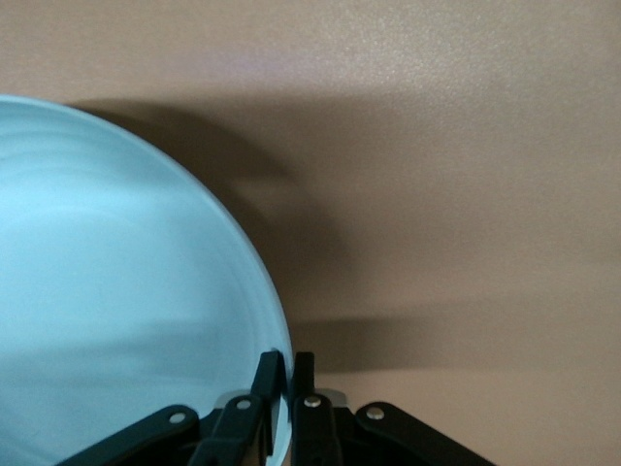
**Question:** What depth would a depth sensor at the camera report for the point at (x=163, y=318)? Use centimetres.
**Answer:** 17.1 cm

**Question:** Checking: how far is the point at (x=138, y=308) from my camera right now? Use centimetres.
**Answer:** 17.1 cm

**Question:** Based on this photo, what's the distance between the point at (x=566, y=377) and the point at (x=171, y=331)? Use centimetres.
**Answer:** 18.1 cm

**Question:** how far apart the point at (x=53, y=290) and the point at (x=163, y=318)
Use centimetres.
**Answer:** 5.3 cm

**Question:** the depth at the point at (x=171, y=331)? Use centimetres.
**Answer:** 17.2 cm

